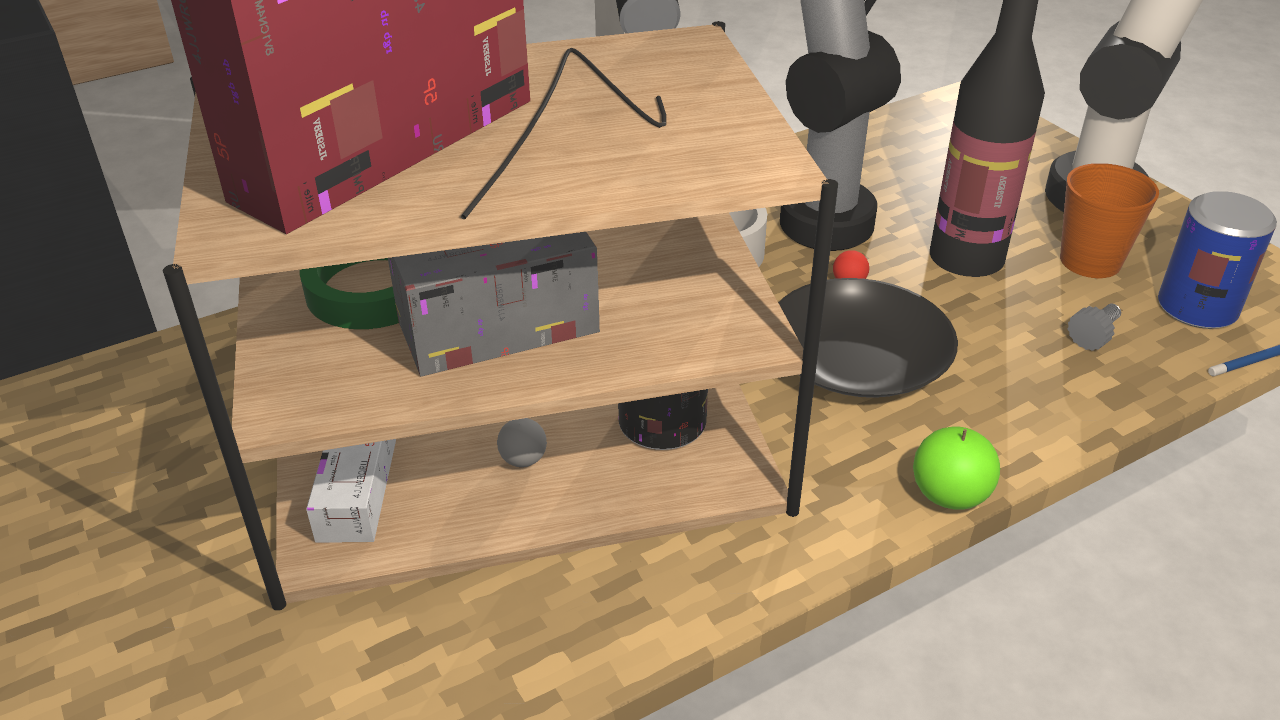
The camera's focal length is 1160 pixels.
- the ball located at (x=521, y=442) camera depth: 0.915 m.
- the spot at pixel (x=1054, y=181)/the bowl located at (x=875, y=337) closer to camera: The bowl located at (x=875, y=337).
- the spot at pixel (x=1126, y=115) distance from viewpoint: 1.160 m.
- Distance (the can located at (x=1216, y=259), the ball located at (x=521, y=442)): 0.645 m.
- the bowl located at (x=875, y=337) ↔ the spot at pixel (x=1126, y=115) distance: 0.356 m.
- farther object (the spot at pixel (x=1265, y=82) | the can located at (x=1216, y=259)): The spot at pixel (x=1265, y=82).
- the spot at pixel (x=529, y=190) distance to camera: 0.722 m.
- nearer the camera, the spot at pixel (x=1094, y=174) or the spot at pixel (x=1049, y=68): The spot at pixel (x=1094, y=174).
